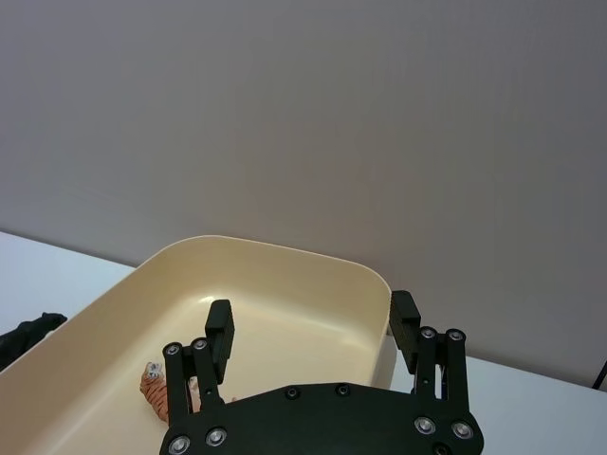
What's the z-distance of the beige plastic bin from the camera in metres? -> around 0.404m
